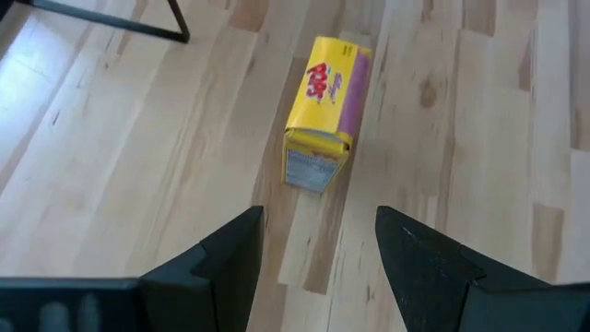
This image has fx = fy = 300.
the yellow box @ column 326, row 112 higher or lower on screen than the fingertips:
Higher.
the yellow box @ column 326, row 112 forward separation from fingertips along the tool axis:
7.4 centimeters.
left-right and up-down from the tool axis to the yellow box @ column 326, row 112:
0.6 centimeters to the right, 2.8 centimeters up.
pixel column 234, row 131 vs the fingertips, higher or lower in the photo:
Higher.
